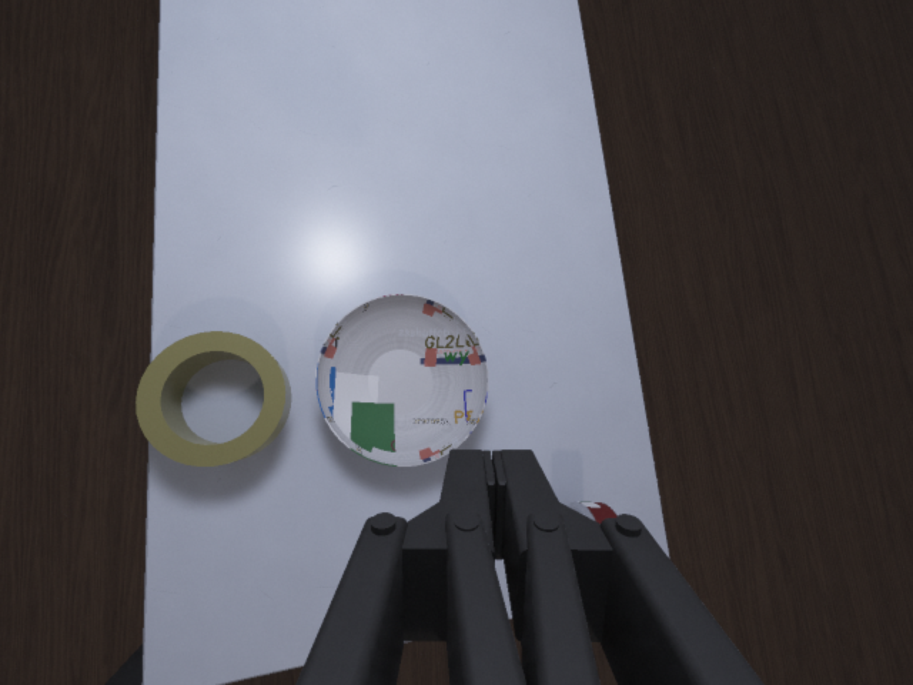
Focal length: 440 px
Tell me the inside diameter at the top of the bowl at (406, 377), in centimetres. approximately 15.7 cm
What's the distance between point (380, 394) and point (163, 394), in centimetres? approximately 18.0 cm
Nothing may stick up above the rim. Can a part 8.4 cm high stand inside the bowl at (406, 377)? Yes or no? no
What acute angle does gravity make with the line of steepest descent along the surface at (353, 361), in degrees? approximately 58 deg
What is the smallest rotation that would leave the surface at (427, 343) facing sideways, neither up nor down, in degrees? approximately 60 deg
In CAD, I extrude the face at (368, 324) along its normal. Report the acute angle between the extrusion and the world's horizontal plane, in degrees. approximately 51 deg
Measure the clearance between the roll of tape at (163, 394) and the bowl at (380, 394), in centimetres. approximately 2.4 cm
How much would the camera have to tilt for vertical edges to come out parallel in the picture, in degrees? approximately 72 deg
